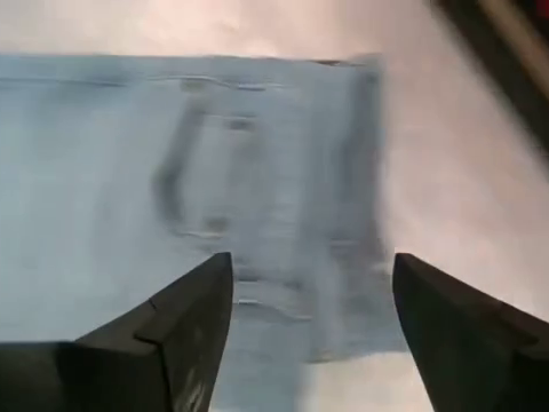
the spot at pixel (398, 86) depth - 28.2 cm
the spot at pixel (398, 86) → the spot at pixel (190, 343) length - 26.5 cm
depth at the spot at pixel (480, 148) - 26.7 cm
distance from camera to the spot at pixel (472, 356) - 7.0 cm
foreground pick, the spot at pixel (486, 213) vs the spot at pixel (252, 47) - the spot at pixel (486, 213)
the spot at pixel (190, 343) vs the spot at pixel (470, 177) nearer camera - the spot at pixel (190, 343)
Distance (the spot at pixel (472, 356), the spot at pixel (480, 148)) - 23.8 cm
3D distance between the spot at pixel (252, 47) and the spot at pixel (486, 213) - 22.2 cm
